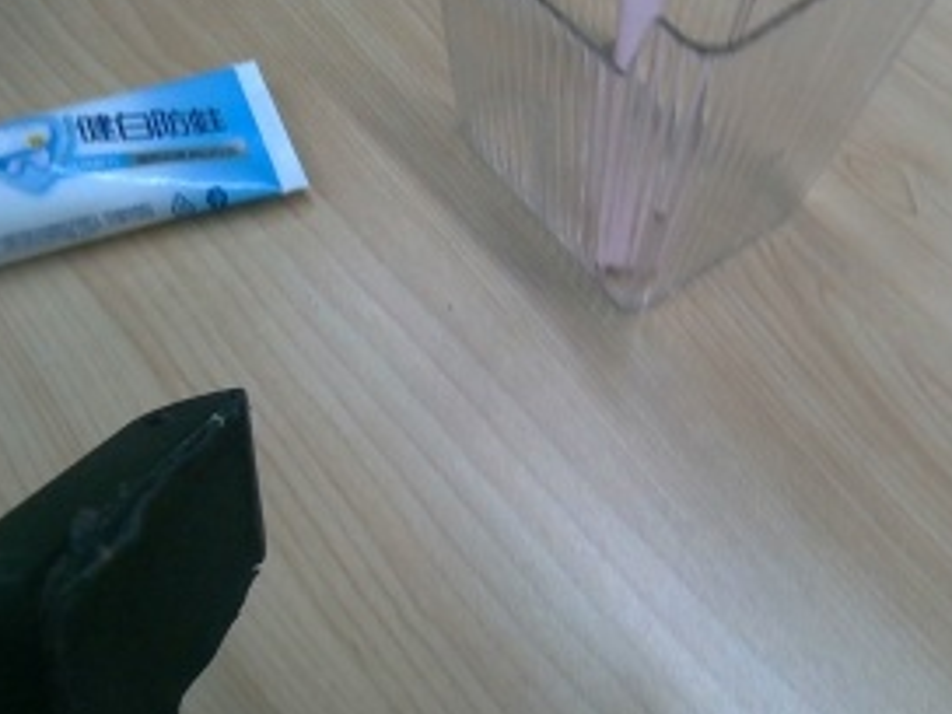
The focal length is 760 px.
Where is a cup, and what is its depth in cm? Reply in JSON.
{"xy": [680, 99], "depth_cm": 15.5}
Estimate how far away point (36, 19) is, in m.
0.29
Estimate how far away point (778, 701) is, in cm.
19.0
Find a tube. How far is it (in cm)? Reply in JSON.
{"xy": [40, 169], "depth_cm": 22.3}
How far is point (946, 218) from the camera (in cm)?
26.3
